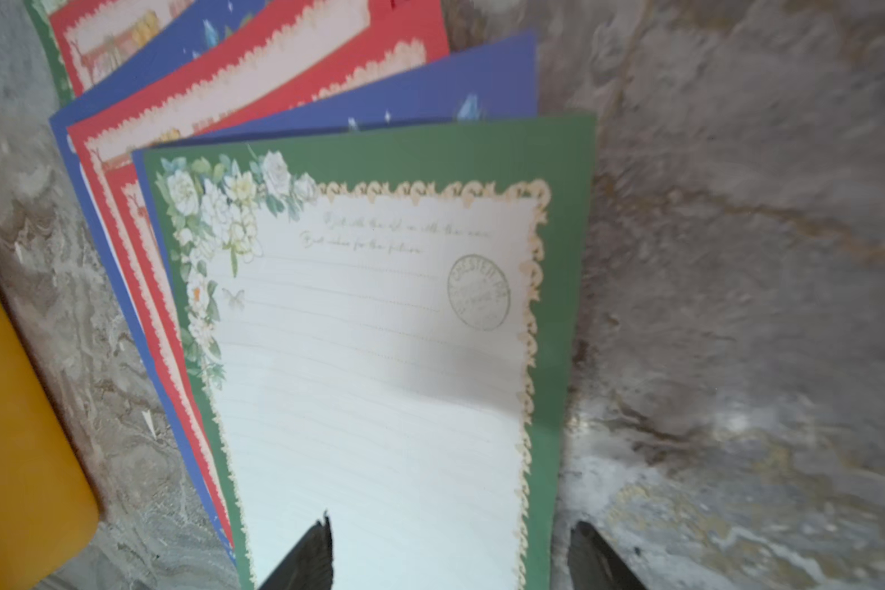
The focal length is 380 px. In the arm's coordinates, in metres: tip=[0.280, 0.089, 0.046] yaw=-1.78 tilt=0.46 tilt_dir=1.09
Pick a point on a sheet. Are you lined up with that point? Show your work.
Sheet: at (378, 284)
Where the gripper would land: (502, 458)
Offset right in the picture ~ -0.044 m
Offset up in the picture ~ 0.052 m
Picture right, in the arm's axes = (cos(yaw), sin(yaw)) = (cos(-1.78), sin(-1.78)) = (-0.208, -0.978)
Picture up, in the arm's axes = (-sin(yaw), cos(yaw)) = (0.978, -0.208)
Move = offset right * picture right + offset up * picture up = -0.044 * (-0.208, -0.978) + 0.052 * (0.978, -0.208) = (0.060, 0.032) m
Goal = tip + move = (0.280, 0.089) + (0.060, 0.032) = (0.340, 0.121) m
Length of the move = sqrt(0.060**2 + 0.032**2) = 0.068 m
Lined up (within 0.02 m)? 0.068 >= 0.02, so no
